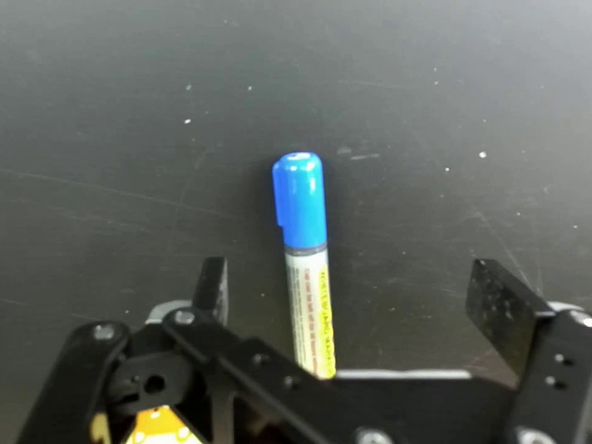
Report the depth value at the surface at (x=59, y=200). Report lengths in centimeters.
19.0 cm.
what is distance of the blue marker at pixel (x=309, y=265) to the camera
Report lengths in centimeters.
18.9 cm.
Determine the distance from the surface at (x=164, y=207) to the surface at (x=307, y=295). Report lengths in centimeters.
7.2 cm.
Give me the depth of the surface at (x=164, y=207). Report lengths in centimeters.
19.3 cm.
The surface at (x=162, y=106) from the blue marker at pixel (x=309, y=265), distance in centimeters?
8.8 cm.
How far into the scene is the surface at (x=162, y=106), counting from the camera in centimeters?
17.9 cm.
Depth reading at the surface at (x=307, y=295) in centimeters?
19.4 cm.
